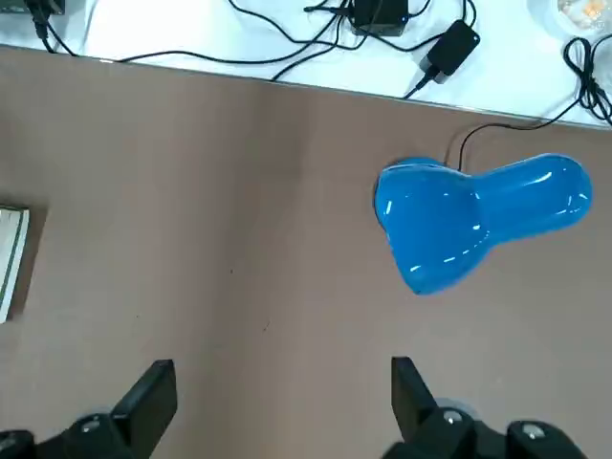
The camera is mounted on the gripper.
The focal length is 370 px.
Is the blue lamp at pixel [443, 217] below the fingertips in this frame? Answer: no
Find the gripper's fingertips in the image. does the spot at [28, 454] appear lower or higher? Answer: lower
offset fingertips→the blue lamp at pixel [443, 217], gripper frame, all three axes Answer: 10.3 centimeters right, then 5.2 centimeters up, then 11.0 centimeters forward
